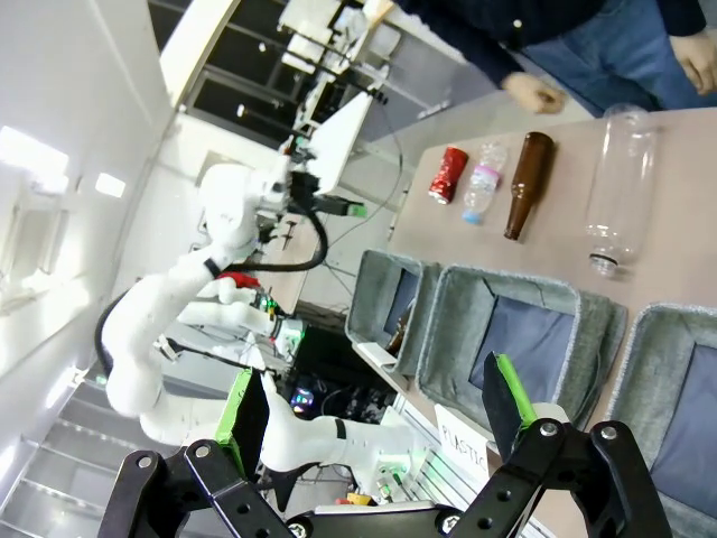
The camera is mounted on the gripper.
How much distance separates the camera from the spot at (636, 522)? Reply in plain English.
It's about 0.2 ft away.
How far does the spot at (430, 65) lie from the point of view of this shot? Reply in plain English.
Looks like 11.6 ft.
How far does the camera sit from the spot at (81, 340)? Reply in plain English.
Maybe 13.1 ft.
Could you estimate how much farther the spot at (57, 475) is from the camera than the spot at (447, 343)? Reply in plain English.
That's about 5.9 ft.
